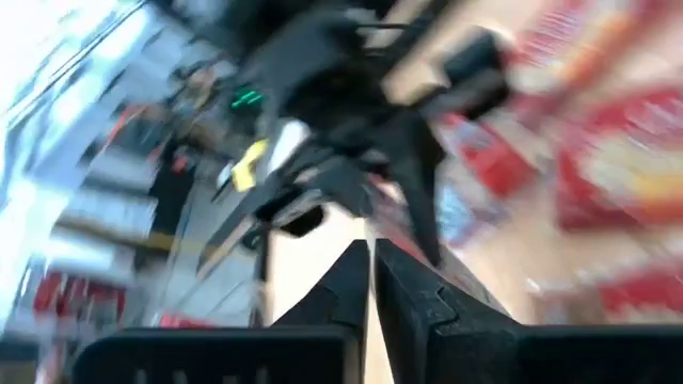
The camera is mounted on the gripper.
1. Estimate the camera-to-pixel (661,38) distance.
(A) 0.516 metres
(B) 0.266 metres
(B) 0.266 metres
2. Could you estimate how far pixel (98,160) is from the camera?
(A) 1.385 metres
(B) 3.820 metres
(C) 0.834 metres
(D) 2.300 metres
(B) 3.820 metres
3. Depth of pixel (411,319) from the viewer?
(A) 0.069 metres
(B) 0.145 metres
(A) 0.069 metres
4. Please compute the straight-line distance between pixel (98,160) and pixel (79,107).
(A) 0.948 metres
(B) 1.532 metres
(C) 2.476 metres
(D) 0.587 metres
(D) 0.587 metres
